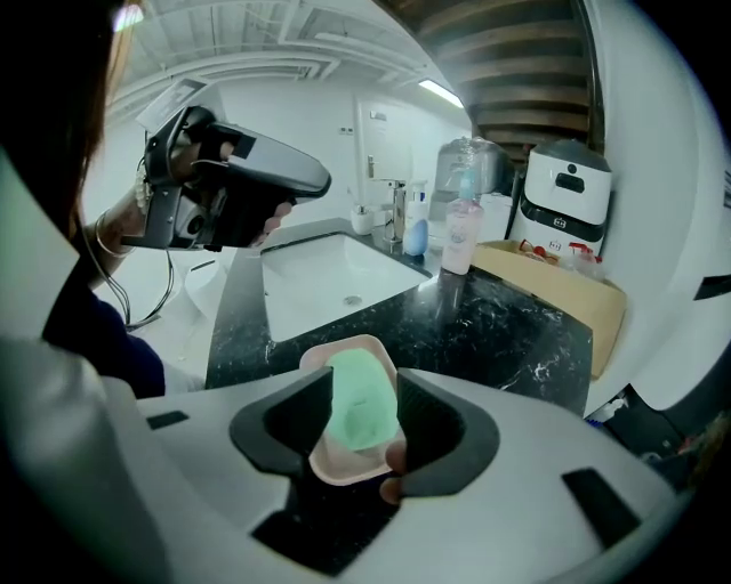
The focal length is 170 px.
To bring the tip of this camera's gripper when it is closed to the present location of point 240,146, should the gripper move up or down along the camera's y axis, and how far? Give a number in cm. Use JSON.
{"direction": "up", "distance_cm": 14.9}

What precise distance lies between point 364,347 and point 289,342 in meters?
0.098

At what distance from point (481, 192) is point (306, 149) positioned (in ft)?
6.611

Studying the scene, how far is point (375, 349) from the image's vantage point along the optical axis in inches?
6.63

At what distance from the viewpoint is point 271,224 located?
14.0cm

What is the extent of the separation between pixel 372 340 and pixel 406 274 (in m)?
0.234

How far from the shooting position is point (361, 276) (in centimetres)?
53.9

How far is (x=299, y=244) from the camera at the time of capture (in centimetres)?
56.5

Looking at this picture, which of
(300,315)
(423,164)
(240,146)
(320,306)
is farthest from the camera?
(423,164)

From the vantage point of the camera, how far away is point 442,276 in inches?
12.27

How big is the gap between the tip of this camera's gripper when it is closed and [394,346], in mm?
93

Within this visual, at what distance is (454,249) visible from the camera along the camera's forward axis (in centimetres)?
30.0

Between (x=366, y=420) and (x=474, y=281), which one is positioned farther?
(x=474, y=281)

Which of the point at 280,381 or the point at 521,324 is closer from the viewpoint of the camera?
the point at 280,381

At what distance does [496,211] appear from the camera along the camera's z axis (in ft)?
2.336

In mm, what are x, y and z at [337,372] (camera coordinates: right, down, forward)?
(-25, 80, 146)

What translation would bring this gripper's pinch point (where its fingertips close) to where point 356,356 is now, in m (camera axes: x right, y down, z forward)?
(-0.001, 0.016, 0.052)

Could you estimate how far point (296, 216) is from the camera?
2.097 metres

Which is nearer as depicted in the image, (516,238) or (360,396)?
(360,396)

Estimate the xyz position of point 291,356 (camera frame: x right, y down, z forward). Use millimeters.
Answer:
(-84, 82, 180)

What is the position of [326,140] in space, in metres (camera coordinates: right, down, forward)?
(-0.504, -1.876, 1.818)

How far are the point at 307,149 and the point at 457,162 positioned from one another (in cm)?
176.5

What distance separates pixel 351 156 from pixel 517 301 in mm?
2644

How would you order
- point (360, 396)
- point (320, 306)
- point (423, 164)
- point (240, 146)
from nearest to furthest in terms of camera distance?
point (240, 146) → point (360, 396) → point (320, 306) → point (423, 164)

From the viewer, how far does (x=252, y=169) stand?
0.310 feet

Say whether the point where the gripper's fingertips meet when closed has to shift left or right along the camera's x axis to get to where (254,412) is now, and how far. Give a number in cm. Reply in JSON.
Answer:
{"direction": "left", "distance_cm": 3.8}

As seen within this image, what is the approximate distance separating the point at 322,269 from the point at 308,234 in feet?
0.521
